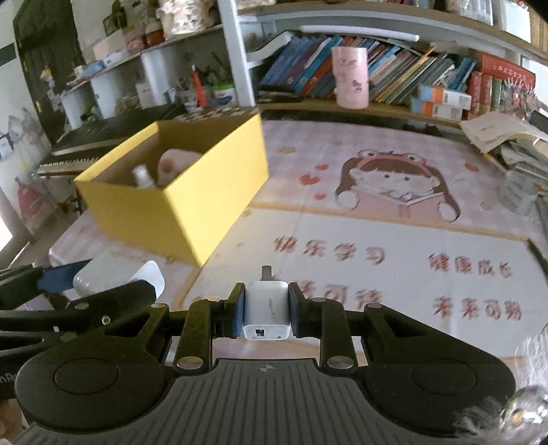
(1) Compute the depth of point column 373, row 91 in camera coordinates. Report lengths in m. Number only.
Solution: 0.587
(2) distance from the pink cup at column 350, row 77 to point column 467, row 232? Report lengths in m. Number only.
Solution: 0.447
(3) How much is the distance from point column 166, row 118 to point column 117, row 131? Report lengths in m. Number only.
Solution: 0.240
